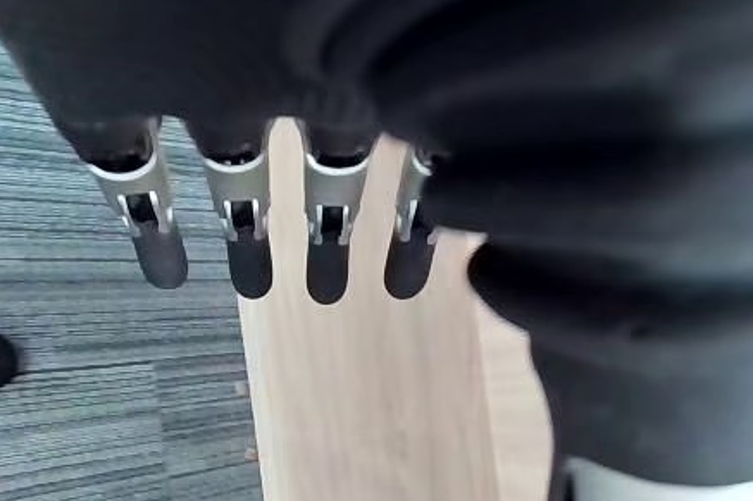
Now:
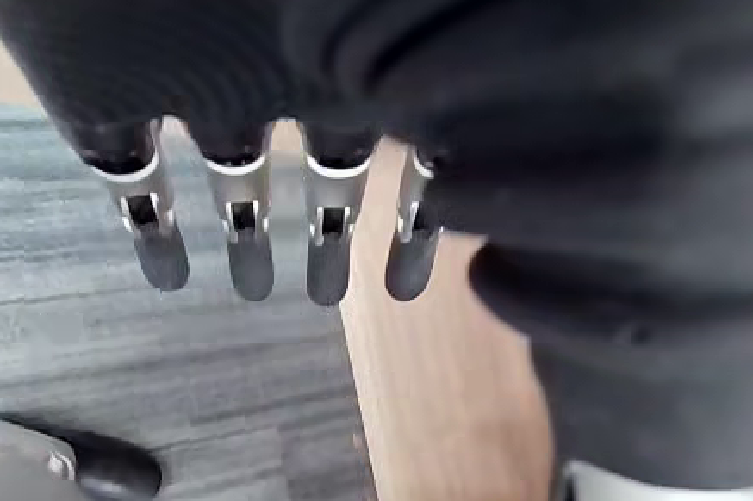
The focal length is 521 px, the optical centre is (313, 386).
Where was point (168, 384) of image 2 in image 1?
[32, 304]
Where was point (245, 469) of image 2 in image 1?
[116, 404]
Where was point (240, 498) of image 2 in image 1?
[108, 434]
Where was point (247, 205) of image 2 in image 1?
on the gripper
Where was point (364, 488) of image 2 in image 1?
[245, 437]
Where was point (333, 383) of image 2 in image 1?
[220, 325]
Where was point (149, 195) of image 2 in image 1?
on the gripper
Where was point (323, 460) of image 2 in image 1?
[202, 403]
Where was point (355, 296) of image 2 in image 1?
hidden
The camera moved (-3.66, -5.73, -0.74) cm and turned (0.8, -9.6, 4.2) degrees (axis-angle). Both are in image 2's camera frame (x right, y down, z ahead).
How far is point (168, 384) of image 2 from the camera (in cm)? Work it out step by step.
Same point in image 1: (32, 304)
Lens distortion: small
Without the rotation = (32, 304) rotated by (-0.8, 9.6, -4.2) degrees = (132, 333)
Parallax in y = 333 - 384 = -51 px
Pixels from centre = 333 - 386 = -53 px
Depth = (focal length * move down - pixels from centre * move ahead) / parallax = (521 * (-5.73) - (-53) * (-0.74)) / (-51) = (-2985.33 - 39.22) / (-51) = -3024.55 / (-51) = 59.3 cm
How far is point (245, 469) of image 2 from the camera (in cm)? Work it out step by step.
Same point in image 1: (116, 404)
Lens distortion: small
Without the rotation = (116, 404) rotated by (-0.8, 9.6, -4.2) degrees = (212, 421)
Parallax in y = 421 - 469 = -48 px
Pixels from centre = 421 - 386 = 35 px
Depth = (focal length * move down - pixels from centre * move ahead) / parallax = (521 * (-5.73) - 35 * (-0.74)) / (-48) = (-2985.33 - (-25.9)) / (-48) = -2959.43 / (-48) = 61.7 cm
